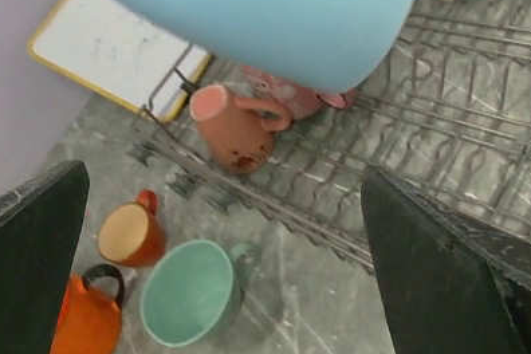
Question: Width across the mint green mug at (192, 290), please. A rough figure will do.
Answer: 87 millimetres

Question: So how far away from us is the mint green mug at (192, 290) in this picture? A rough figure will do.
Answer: 504 millimetres

